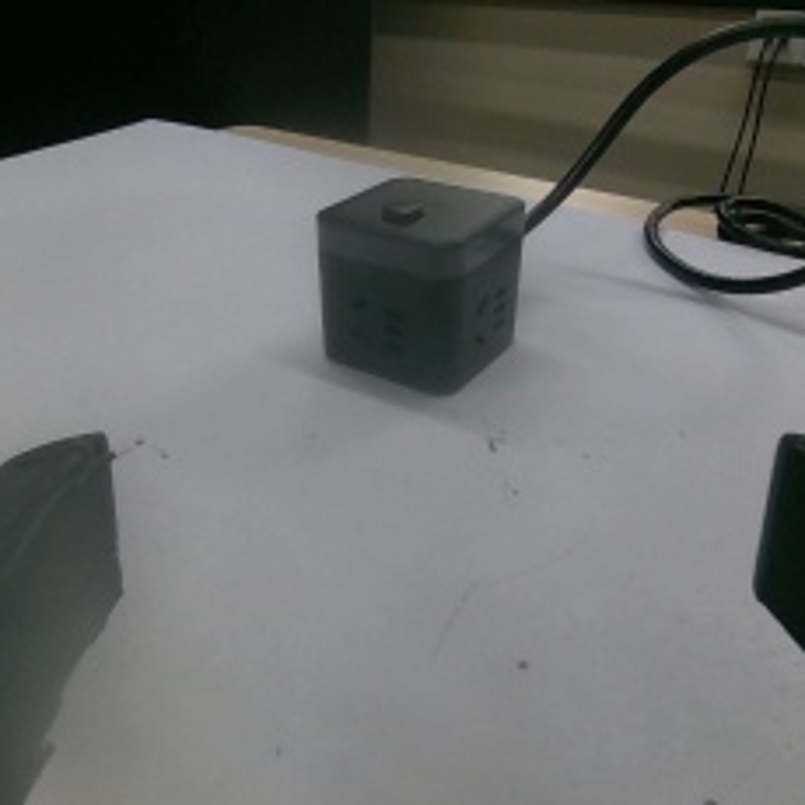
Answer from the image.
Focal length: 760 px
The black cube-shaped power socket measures 72 mm across.
